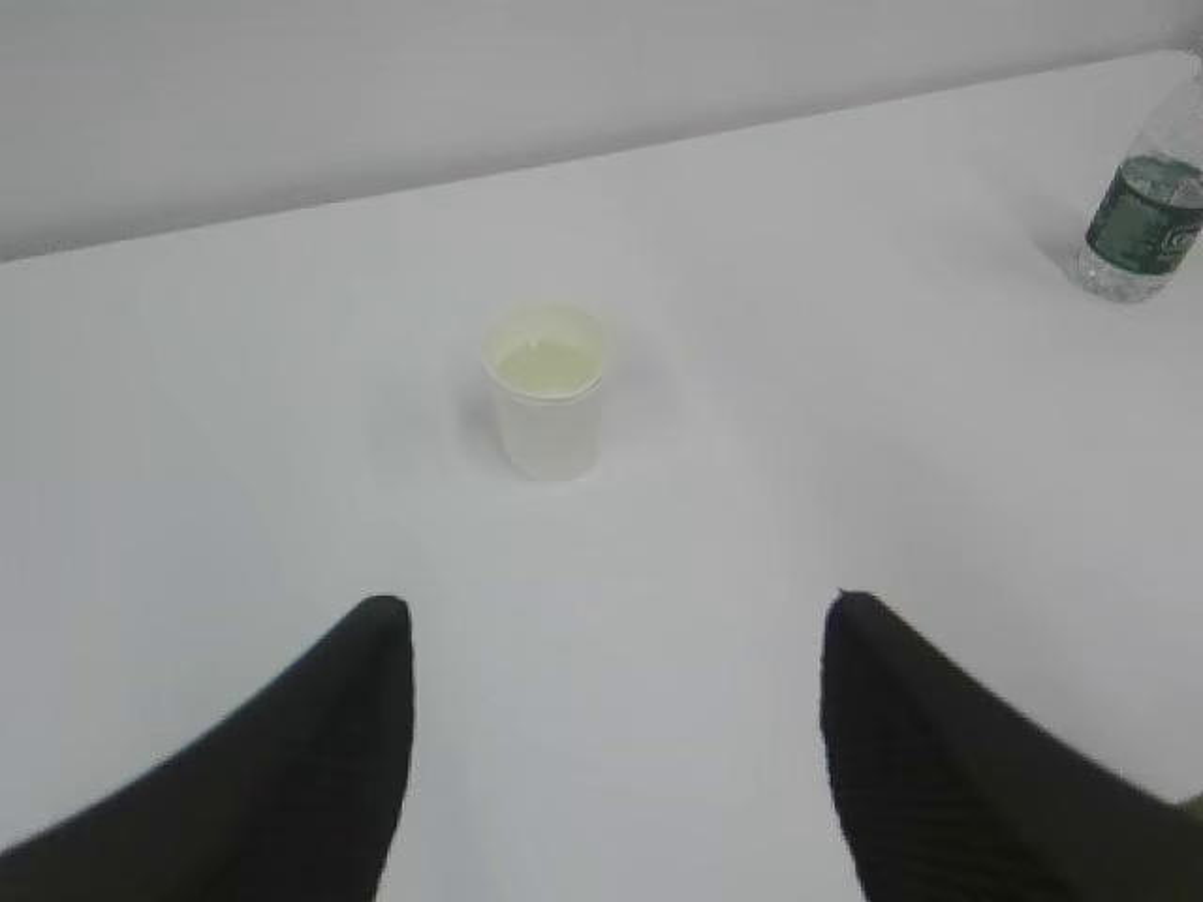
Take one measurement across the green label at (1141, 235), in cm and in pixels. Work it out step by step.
Real span ≈ 4.7 cm
Endpoints: (1124, 268), (1159, 201)
Span in pixels = √((1159 − 1124)² + (268 − 201)²) = 76 px
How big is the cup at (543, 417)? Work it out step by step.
Real span ≈ 9.6 cm
Endpoints: (543, 307), (543, 480)
Span in pixels = 480 − 307 = 173 px
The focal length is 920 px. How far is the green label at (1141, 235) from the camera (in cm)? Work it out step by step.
Depth = focal length × real span / span in pixels = 920 × 4.7 / 76 = 56.9 cm
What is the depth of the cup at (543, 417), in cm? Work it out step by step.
Depth = focal length × real span / span in pixels = 920 × 9.6 / 173 = 51.1 cm
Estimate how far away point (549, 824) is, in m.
0.399
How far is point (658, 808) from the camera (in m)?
0.404
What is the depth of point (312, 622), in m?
0.462
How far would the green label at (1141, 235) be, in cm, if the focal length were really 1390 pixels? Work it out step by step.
Depth = focal length × real span / span in pixels = 1390 × 4.7 / 76 = 86.0 cm
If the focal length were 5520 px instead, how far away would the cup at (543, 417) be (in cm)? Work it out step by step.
Depth = focal length × real span / span in pixels = 5520 × 9.6 / 173 = 306.3 cm
